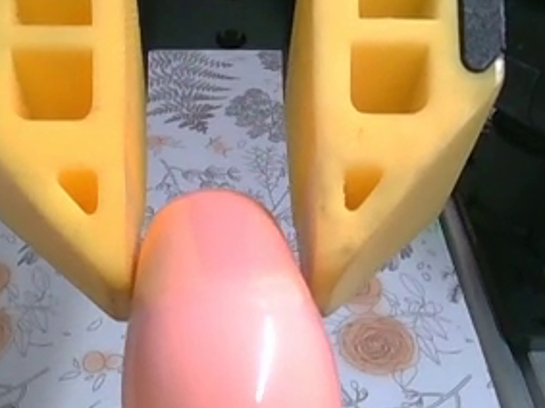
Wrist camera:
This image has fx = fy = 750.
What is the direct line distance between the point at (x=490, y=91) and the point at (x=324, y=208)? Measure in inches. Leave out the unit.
1.1
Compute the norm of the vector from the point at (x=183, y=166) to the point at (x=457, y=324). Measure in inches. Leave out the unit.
8.0
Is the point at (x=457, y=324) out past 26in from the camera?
No.
